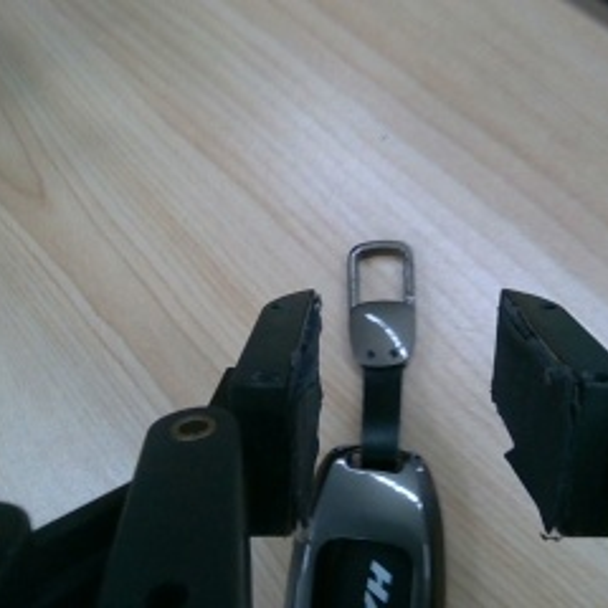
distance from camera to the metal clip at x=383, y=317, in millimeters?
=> 169 mm
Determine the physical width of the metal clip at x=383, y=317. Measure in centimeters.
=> 2.0 cm
